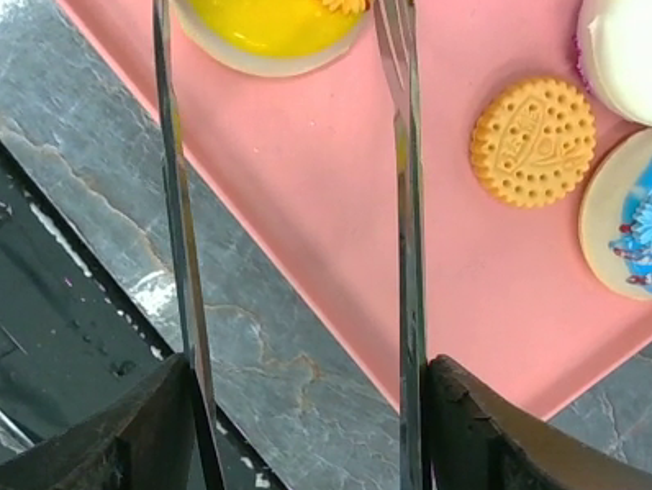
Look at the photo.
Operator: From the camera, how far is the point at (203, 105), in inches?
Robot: 9
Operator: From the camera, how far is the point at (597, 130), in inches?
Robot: 10
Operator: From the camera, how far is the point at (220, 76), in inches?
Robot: 9
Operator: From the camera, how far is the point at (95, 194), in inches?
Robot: 9
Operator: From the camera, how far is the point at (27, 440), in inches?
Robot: 9
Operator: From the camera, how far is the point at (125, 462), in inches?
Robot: 4
